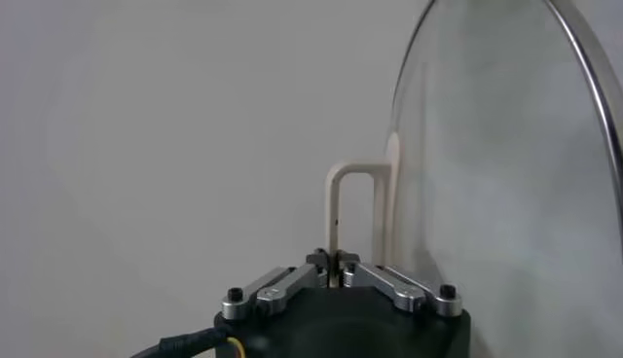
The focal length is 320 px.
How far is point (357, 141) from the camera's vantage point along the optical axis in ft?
1.959

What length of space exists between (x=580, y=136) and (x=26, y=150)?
2.846 feet

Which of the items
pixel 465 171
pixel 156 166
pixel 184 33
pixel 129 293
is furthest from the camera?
pixel 129 293

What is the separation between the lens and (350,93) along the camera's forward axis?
58.1 cm

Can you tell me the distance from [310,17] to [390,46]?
0.151 m

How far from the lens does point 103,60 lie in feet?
1.954

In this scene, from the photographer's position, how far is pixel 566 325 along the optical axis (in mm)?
212

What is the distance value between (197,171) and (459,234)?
486 mm

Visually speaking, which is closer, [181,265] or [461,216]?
[461,216]

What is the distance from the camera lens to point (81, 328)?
2.420ft

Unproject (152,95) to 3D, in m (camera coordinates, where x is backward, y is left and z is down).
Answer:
(-0.606, 0.309, -0.164)

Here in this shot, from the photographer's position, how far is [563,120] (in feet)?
0.678

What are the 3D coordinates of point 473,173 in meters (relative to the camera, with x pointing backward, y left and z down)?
(-0.353, -0.177, -0.009)

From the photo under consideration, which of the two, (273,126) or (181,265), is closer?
(273,126)

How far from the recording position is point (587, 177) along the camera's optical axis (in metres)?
0.189

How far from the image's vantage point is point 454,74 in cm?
40.6

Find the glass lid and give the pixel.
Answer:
[506, 175]

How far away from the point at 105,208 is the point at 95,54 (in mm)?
305
